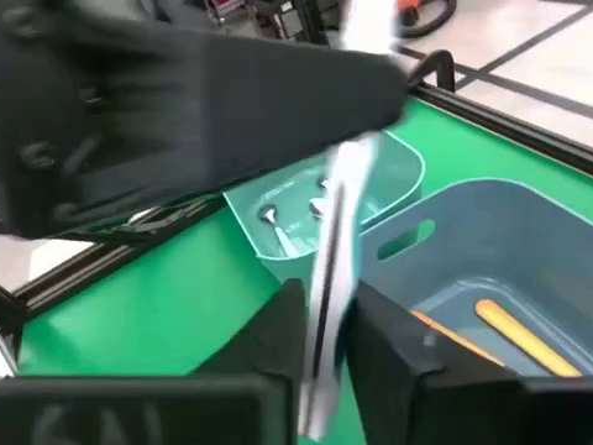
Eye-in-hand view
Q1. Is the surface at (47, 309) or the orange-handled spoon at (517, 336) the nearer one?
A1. It looks like the orange-handled spoon at (517, 336) is nearer.

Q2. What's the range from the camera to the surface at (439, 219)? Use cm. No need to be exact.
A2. I'd say 35cm.

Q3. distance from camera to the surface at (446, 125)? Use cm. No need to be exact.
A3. 59cm or so.

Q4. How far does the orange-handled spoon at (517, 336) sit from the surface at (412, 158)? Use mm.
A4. That's roughly 183mm.

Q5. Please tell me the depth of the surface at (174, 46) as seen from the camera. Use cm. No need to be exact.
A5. The camera is 7cm from the surface at (174, 46).

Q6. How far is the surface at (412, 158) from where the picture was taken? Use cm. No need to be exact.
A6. Around 40cm.

